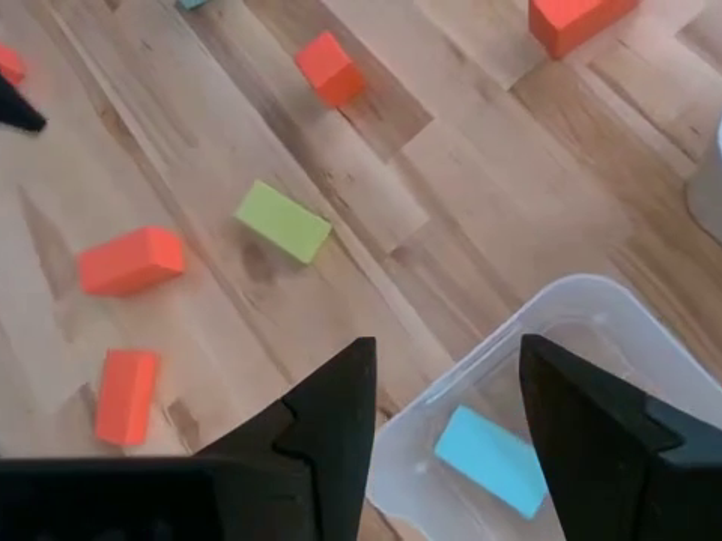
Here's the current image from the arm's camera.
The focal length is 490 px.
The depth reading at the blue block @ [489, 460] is 25.4cm.
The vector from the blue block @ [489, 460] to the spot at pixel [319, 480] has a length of 21.9cm.
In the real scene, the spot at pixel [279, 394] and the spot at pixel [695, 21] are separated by 34.2cm, point to point.
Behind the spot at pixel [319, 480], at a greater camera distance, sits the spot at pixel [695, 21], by 20.8cm.
